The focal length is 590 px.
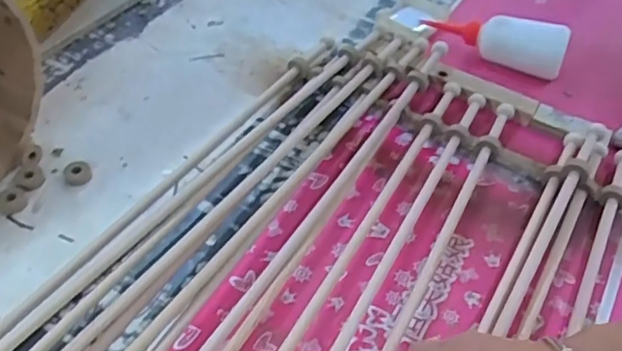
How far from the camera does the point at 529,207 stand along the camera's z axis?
567mm

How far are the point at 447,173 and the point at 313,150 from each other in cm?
14.0

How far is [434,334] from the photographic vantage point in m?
0.478

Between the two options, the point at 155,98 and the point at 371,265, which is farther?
the point at 155,98

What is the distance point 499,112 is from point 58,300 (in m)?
0.470

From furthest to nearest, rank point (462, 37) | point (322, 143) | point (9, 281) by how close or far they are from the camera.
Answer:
point (462, 37) → point (322, 143) → point (9, 281)

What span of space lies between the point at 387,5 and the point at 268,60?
0.218 meters

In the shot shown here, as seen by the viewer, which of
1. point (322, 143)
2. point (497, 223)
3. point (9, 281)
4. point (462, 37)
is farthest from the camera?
point (462, 37)

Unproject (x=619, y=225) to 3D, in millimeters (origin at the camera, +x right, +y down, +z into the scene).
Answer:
(293, 47, 554)

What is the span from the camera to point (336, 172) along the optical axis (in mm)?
604

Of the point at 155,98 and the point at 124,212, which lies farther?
the point at 155,98

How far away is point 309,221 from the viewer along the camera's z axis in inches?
20.19

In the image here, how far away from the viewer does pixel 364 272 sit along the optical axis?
51.8 centimetres

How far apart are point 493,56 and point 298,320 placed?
1.424 feet

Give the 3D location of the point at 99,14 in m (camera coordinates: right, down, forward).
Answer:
(-0.269, -0.206, 0.767)

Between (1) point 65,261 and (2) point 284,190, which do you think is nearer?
(1) point 65,261

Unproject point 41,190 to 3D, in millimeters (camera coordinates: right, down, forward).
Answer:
(-253, 14, 568)

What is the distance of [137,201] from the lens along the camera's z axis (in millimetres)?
564

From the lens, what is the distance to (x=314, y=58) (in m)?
0.706

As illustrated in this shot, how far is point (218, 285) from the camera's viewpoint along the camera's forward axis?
502 millimetres

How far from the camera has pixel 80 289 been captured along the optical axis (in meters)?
0.499

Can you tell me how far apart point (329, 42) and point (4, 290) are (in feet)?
1.442

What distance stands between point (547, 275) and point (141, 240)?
359 mm
